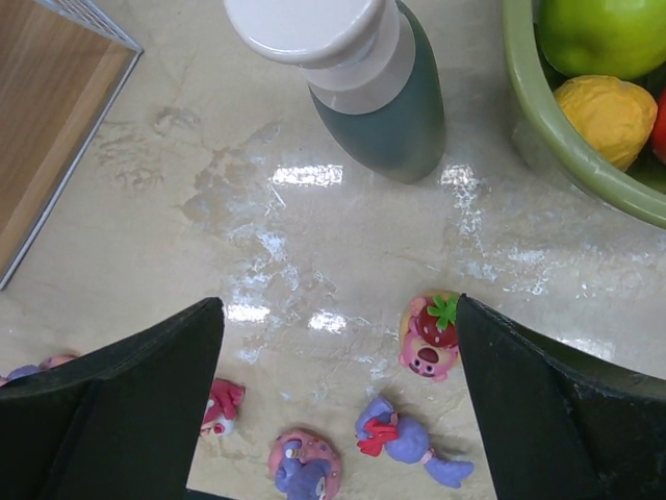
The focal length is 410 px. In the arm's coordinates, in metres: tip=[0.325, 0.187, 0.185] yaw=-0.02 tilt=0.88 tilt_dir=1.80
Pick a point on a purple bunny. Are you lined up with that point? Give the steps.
Purple bunny: pixel (403, 436)
Spot straight below the gripper: (404, 271)
Gap right in the picture ≈ 0.002 m
Gap up in the picture ≈ -0.120 m
Picture right, in the arm's axes = (cos(yaw), sin(yaw)) = (cos(-0.02), sin(-0.02)) = (1.000, -0.020)
Picture up, in the arm's axes = (-sin(yaw), cos(yaw)) = (0.020, 1.000)
Move = gap right × picture right + gap up × picture up = 0.002 × (1.000, -0.020) + (-0.120) × (0.020, 1.000) = (0.000, -0.120) m
New position = tip + move = (0.325, 0.187) + (0.000, -0.120) = (0.325, 0.067) m
Length of the move = √(0.000² + (-0.120)²) = 0.120 m
Lined up (within 0.02 m)? 0.120 ≥ 0.02, so no
